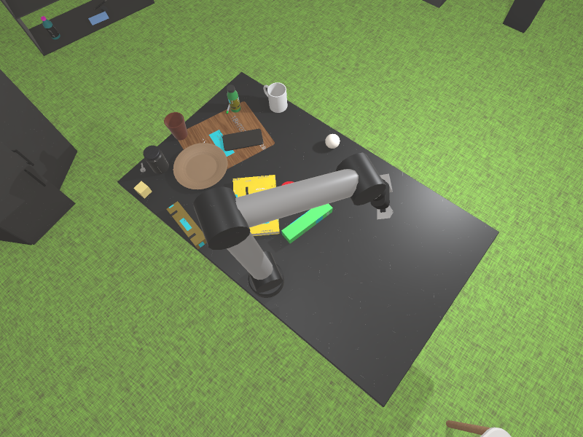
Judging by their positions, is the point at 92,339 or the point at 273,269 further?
the point at 92,339

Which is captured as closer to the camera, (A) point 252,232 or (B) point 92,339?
(A) point 252,232

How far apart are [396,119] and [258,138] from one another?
1.127m

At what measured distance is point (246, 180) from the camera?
1422mm

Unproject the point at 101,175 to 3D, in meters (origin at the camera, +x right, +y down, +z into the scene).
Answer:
(-1.094, -0.246, 2.219)

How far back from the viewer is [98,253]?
202.0cm

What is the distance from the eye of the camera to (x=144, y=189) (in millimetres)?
1404

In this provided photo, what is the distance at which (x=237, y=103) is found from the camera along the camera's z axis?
154.3 centimetres

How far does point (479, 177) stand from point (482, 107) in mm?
498

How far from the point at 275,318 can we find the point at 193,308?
15.88 inches

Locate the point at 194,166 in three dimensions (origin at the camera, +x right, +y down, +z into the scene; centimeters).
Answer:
(-37.3, -20.0, 147.7)

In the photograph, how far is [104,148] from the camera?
230.0 centimetres

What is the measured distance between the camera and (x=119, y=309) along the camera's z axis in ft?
6.202

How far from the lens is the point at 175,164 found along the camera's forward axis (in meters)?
1.470

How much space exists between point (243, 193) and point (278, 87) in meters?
0.473

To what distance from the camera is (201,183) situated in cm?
143.8
